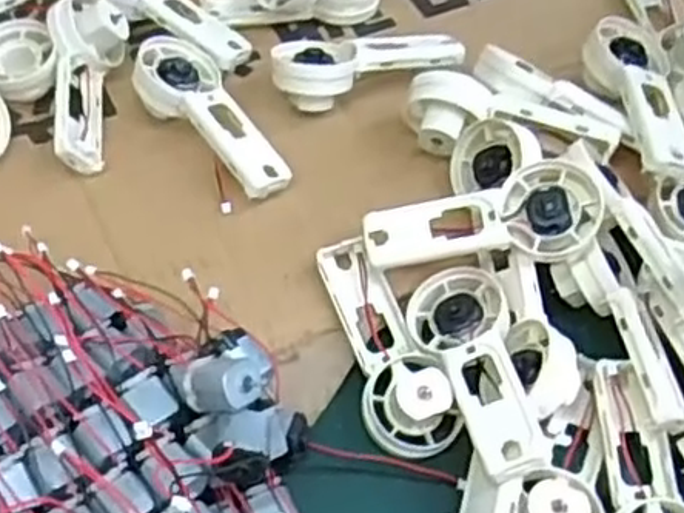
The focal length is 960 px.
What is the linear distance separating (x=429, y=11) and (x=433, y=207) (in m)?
0.160

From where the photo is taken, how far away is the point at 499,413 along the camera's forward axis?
35.1cm

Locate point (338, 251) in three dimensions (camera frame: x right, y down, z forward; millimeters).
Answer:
(-2, -2, 403)

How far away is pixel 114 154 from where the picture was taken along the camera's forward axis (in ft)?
1.449

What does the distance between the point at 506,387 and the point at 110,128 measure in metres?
0.224

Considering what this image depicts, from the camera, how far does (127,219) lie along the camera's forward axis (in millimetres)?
419

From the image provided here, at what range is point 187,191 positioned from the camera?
430 mm

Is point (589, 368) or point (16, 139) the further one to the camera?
point (16, 139)

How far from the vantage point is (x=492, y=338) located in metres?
0.374

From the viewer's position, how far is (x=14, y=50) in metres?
0.451

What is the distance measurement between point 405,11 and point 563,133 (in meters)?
0.125

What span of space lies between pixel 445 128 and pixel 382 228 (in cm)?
6.4

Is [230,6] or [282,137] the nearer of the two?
[282,137]

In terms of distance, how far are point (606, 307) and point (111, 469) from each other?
20.6 cm

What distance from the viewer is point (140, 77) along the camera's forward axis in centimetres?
43.1

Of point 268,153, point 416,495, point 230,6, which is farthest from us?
point 230,6

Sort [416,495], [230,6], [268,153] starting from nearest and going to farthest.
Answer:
[416,495] → [268,153] → [230,6]

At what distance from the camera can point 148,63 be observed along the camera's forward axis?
43.7 centimetres

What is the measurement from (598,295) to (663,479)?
7.6 cm

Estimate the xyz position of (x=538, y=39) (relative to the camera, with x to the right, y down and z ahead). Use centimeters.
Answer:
(9.8, -10.9, 49.2)

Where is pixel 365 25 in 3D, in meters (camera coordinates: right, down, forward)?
(0.012, -0.120, 0.503)

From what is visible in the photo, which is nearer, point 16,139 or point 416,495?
point 416,495

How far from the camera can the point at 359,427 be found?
382 millimetres
